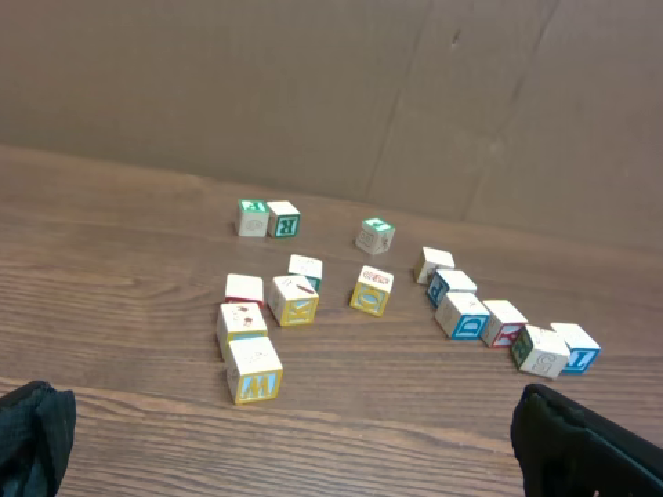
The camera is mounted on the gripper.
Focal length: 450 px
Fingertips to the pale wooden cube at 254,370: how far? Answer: 19.9 centimetres
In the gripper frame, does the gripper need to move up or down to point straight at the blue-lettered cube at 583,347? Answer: down
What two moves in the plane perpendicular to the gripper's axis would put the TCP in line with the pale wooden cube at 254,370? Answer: left by 1.4 centimetres and down by 12.5 centimetres
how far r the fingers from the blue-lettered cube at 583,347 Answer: 38.3 centimetres
